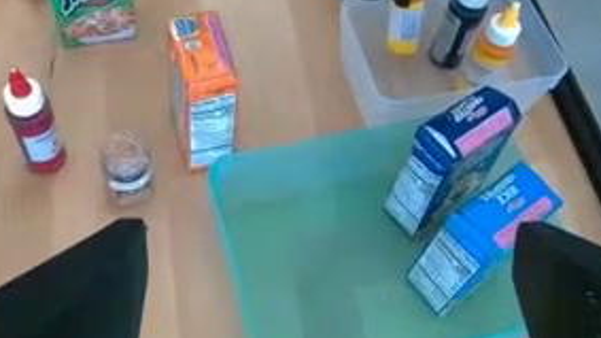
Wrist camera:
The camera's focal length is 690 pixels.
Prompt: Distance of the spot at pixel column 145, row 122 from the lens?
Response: 24.3 inches

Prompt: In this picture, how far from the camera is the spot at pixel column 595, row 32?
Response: 75.9 inches

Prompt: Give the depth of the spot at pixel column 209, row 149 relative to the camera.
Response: 22.6 inches

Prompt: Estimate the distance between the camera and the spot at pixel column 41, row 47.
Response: 25.4 inches

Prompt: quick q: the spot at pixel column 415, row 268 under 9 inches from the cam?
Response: no

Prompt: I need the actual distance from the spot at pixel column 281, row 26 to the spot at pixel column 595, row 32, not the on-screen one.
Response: 59.3 inches

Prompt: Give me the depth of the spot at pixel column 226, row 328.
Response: 20.9 inches

